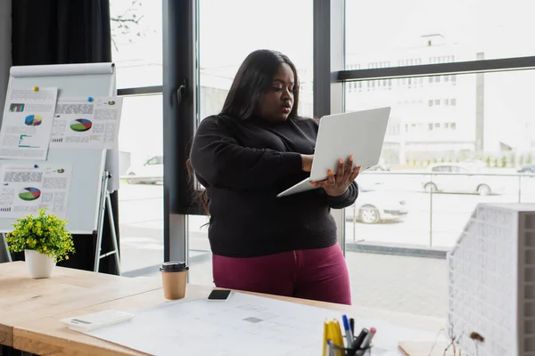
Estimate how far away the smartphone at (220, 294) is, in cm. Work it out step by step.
Opposite edges: (209, 294), (229, 294)
True size across the view ≈ 5.7 cm
Apparent size = 229 − 209 = 20 px
Focal length ≈ 540 px
Distance = focal length × true size / apparent size = 540 × 5.7 / 20 = 153.9 cm
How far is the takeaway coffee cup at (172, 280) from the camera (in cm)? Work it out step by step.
Opposite edges: (174, 261), (174, 300)
True size across the view ≈ 10.6 cm
Apparent size = 300 − 261 = 39 px
Distance = focal length × true size / apparent size = 540 × 10.6 / 39 = 146.8 cm
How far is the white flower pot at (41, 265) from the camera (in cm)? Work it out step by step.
Opposite edges: (25, 263), (55, 263)
True size across the view ≈ 10.2 cm
Apparent size = 55 − 25 = 30 px
Distance = focal length × true size / apparent size = 540 × 10.2 / 30 = 183.6 cm
